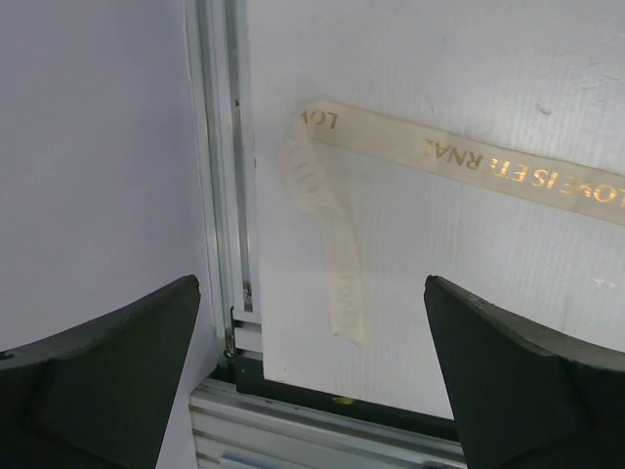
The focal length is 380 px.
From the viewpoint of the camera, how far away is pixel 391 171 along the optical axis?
0.24 metres

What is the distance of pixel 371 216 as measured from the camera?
9.87 inches

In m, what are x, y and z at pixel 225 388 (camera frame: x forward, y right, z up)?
(0.360, -0.083, -0.139)

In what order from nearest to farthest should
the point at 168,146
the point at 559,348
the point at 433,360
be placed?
the point at 559,348 → the point at 433,360 → the point at 168,146

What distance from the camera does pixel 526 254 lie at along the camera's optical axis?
0.23 m

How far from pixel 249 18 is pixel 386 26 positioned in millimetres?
86

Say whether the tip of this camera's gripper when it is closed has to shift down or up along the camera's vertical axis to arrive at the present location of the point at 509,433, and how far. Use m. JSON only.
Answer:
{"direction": "down", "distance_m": 0.026}

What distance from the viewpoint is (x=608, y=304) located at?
0.22m

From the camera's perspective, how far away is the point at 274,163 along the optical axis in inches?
10.28

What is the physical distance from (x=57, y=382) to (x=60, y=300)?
186 millimetres

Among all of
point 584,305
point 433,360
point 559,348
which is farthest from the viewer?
point 433,360

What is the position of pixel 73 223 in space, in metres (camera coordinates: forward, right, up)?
(0.225, -0.142, 0.010)

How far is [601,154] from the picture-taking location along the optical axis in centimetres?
20.1

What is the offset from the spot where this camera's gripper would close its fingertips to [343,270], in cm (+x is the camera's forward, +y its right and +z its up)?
(12.0, 2.3, -0.4)

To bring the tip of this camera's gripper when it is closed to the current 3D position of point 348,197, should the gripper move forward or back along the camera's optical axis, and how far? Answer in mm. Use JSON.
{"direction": "forward", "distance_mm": 103}

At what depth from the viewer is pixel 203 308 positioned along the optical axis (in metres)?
0.34

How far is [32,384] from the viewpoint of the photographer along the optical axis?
6.2 centimetres

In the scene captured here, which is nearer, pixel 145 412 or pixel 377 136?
pixel 145 412

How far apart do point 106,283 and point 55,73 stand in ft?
0.42

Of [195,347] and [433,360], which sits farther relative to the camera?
[195,347]

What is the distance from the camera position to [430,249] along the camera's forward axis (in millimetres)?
245

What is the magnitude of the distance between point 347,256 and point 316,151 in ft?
0.24

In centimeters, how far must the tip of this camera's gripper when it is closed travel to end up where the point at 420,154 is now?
12.4

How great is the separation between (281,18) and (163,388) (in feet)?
0.71

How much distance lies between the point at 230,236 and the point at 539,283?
219 millimetres

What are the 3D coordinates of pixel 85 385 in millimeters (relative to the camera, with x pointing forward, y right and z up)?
(76, -46, -29)

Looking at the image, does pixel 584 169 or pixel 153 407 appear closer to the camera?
pixel 153 407
